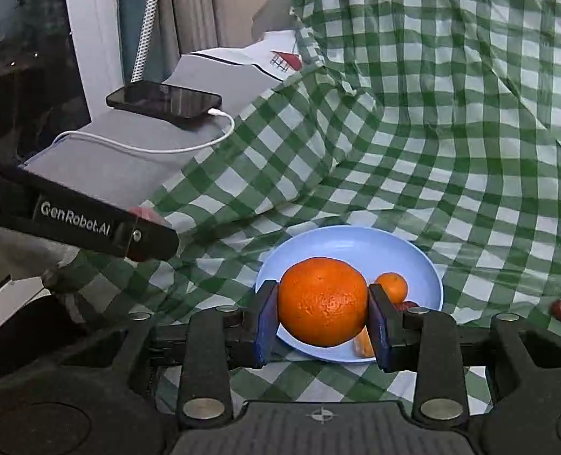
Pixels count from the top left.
### In this picture, how far from the camera is point (467, 40) (centimetres)?
around 58.8 cm

### Which object lies further away from the lens, point (51, 52) or point (402, 111)?
point (51, 52)

### nearer the camera? point (374, 5) or point (148, 328)
point (148, 328)

### How far from the camera would you say point (526, 382) is (centimetres)?
around 5.8 cm

